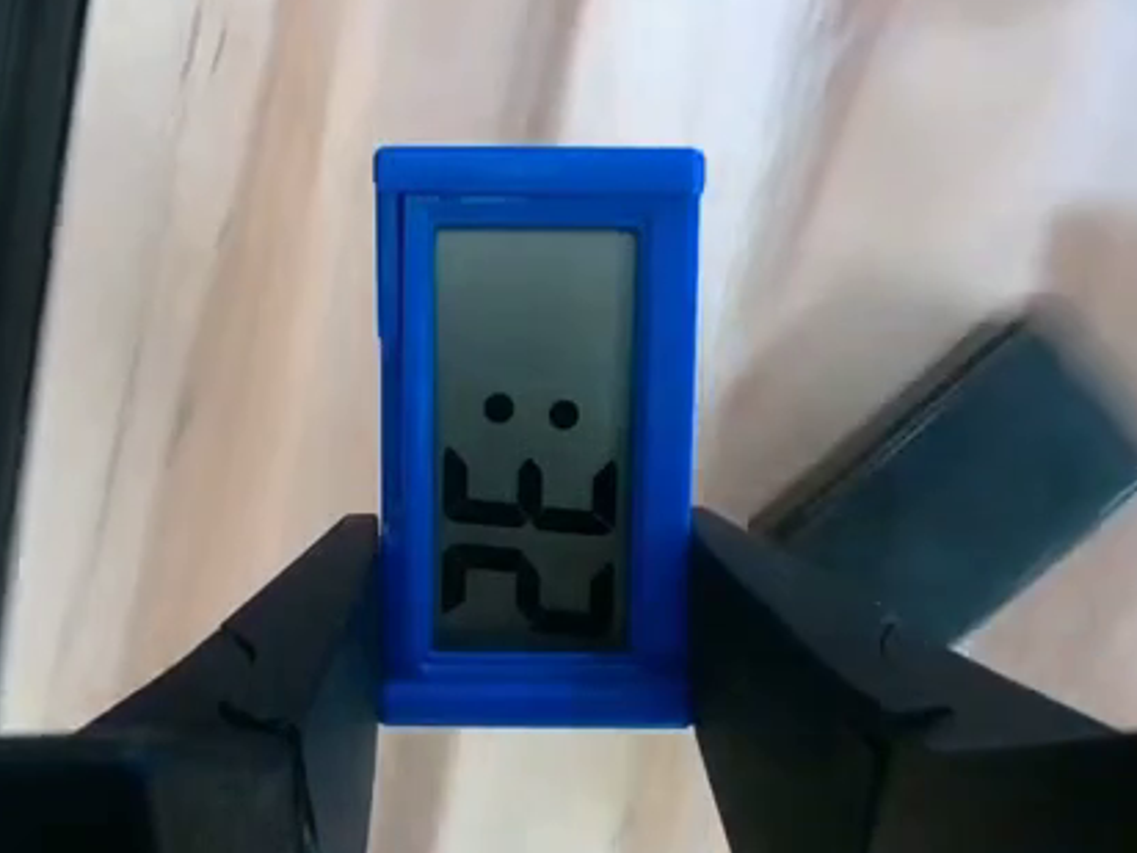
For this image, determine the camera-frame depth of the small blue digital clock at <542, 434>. Somewhere near 3.6 inches.
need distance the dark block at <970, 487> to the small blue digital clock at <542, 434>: 3.6 inches
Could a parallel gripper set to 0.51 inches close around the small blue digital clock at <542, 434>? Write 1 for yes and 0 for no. 0
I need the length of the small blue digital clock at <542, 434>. Best guess, 2.3 inches.
